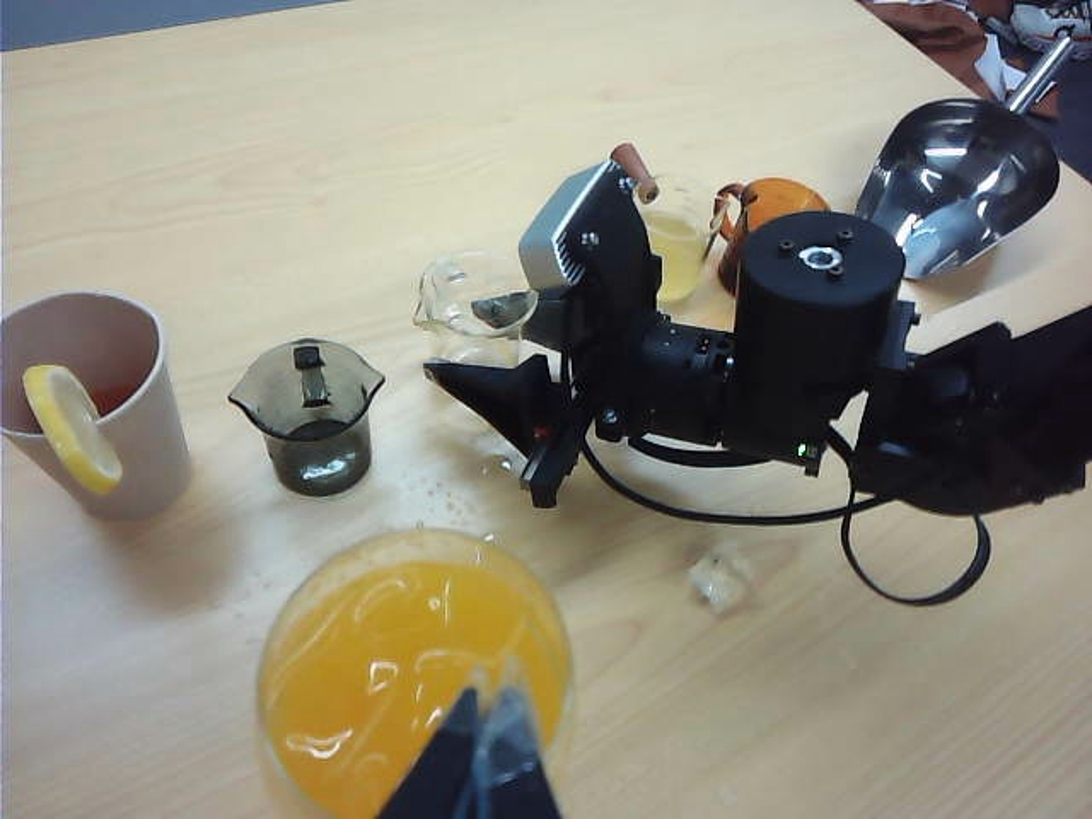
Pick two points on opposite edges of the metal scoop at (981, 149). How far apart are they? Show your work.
Physical span ≈ 11.5 cm
Opposite edges: (946, 101), (1030, 218)
Span in pixels = √((1030 − 946)² + (218 − 101)²) = 144 px
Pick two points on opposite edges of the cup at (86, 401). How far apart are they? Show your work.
Physical span ≈ 10.5 cm
Opposite edges: (65, 294), (110, 517)
Span in pixels = √((110 − 65)² + (517 − 294)²) = 227 px
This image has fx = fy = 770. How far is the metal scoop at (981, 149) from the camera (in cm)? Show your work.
Depth = focal length × physical span ÷ span in pixels = 770 × 11.5 ÷ 144 = 61.5 cm
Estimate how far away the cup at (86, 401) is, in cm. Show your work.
Depth = focal length × physical span ÷ span in pixels = 770 × 10.5 ÷ 227 = 35.6 cm
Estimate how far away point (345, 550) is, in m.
0.384
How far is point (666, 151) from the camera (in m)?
0.610
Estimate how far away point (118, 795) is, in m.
0.311
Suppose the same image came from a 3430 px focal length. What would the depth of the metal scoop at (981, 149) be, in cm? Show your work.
Depth = focal length × physical span ÷ span in pixels = 3430 × 11.5 ÷ 144 = 273.9 cm
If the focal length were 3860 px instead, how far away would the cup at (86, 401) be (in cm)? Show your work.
Depth = focal length × physical span ÷ span in pixels = 3860 × 10.5 ÷ 227 = 178.5 cm
